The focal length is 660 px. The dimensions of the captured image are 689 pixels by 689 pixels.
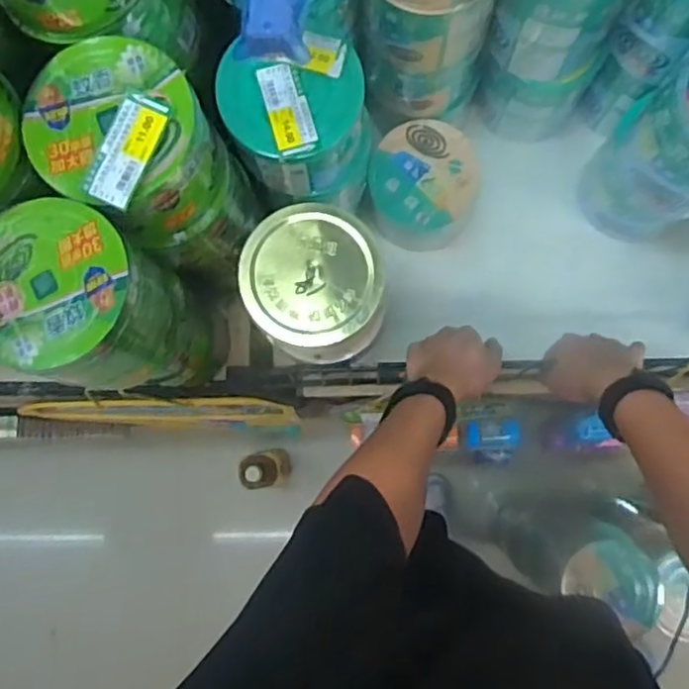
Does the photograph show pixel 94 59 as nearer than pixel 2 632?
Yes

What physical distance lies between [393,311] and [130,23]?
47.7 centimetres

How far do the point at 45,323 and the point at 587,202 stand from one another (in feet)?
2.27

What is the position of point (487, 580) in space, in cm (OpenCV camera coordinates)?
(13.6, 22.4, 62.7)

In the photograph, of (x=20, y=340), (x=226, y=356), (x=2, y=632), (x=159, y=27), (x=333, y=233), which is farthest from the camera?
(x=2, y=632)

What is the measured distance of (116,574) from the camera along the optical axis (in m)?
2.05

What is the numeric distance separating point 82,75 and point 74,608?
180.0 centimetres

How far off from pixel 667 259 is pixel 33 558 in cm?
181.5

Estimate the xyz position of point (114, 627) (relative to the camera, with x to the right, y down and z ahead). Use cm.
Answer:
(-70.0, 86.0, 200.7)

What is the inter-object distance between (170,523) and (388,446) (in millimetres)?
1790

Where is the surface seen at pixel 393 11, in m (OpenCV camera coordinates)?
(0.046, -0.316, 0.625)

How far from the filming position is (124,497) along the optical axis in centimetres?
205.0

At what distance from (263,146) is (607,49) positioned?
426 millimetres

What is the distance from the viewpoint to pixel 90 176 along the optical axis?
0.51 meters

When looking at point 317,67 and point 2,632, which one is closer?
point 317,67

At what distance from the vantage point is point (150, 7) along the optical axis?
0.55 metres

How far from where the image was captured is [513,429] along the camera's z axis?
0.90 meters

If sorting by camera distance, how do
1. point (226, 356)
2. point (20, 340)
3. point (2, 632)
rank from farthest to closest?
point (2, 632) → point (226, 356) → point (20, 340)

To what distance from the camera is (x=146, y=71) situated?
1.686 feet

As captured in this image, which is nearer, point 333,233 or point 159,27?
point 159,27

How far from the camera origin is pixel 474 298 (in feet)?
2.97

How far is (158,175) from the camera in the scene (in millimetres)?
515

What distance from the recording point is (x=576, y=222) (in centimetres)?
88.6
